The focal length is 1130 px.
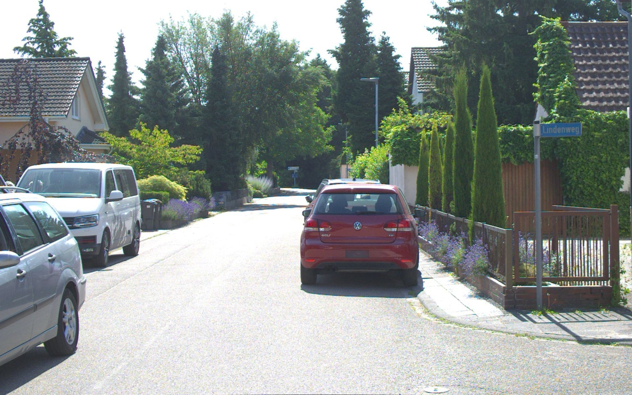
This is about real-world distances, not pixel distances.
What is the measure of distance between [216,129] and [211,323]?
1976 inches

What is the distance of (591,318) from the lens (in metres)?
12.5

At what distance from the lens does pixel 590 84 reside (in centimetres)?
2831

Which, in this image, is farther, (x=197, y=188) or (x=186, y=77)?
(x=186, y=77)

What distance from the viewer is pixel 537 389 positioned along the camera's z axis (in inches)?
327

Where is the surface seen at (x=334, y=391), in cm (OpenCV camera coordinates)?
(15, 145, 831)

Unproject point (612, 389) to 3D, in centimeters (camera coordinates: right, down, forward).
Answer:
(222, 144, 836)

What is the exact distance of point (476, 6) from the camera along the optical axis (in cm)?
6357

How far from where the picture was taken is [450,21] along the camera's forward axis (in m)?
64.3

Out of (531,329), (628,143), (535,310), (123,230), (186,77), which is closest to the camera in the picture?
(531,329)

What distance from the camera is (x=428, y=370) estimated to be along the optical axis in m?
9.33

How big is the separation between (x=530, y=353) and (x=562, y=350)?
1.11 ft

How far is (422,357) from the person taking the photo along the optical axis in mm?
9970

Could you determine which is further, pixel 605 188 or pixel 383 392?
pixel 605 188

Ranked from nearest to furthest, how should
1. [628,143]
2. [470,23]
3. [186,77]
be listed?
[628,143], [470,23], [186,77]

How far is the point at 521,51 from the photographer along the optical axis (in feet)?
168

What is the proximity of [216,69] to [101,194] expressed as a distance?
42785mm

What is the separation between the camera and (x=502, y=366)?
9.44 m

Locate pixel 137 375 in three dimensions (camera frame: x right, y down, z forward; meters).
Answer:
(-1.42, 1.45, 9.04)

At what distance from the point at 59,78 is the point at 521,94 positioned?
21.0 meters

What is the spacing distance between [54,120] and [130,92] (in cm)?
2191

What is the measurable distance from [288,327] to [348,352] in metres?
1.77

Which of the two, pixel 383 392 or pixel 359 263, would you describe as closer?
pixel 383 392
